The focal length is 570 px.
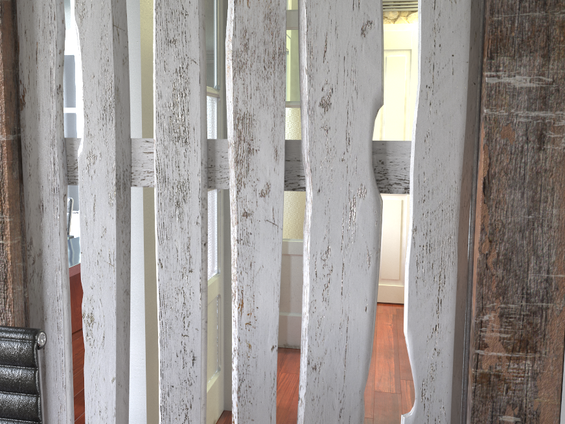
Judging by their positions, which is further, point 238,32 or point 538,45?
point 238,32

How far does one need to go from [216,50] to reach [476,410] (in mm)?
1960

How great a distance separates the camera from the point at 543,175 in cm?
118

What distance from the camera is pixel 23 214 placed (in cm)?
146

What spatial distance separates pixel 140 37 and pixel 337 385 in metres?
1.07

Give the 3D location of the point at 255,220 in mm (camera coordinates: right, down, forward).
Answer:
(-63, 19, 1341)

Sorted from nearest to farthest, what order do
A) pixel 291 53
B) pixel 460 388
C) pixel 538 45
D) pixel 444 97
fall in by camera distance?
pixel 538 45 < pixel 444 97 < pixel 460 388 < pixel 291 53

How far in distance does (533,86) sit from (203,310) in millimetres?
887

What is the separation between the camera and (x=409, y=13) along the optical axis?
454 cm

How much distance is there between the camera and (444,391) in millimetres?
1317

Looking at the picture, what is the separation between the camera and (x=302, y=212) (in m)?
3.70

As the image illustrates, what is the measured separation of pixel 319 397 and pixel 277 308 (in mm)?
234

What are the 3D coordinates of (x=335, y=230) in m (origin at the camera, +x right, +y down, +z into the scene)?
(0.12, 0.04, 1.31)

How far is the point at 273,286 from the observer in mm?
1354

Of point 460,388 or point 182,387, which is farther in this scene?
point 182,387

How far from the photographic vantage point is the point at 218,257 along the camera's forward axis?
9.19ft

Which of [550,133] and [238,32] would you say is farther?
[238,32]

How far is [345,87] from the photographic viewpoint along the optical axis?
1266 millimetres

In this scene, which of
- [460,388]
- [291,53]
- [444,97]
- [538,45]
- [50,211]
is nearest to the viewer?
[538,45]

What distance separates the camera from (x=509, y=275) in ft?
3.99

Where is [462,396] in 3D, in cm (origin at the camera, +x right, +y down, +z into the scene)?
(41, 42, 133)

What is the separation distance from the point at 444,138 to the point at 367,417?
2.06 meters

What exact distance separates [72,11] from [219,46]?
262cm
